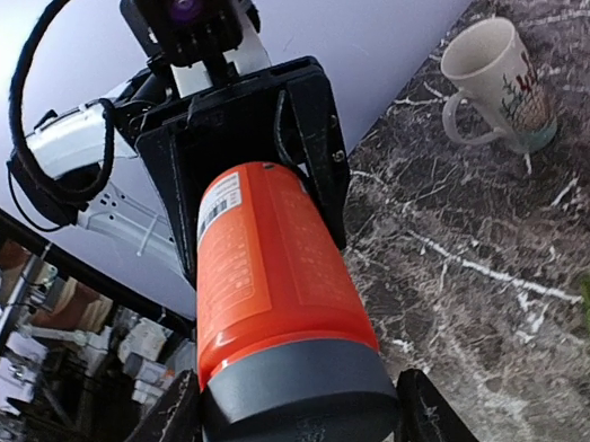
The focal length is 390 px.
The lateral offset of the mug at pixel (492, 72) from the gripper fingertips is 18.0 centimetres right.
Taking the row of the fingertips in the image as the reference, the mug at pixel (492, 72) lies above it.
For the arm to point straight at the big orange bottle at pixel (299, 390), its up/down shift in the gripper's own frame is 2.2 centimetres up.
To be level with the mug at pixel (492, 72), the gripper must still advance 27.7 centimetres.
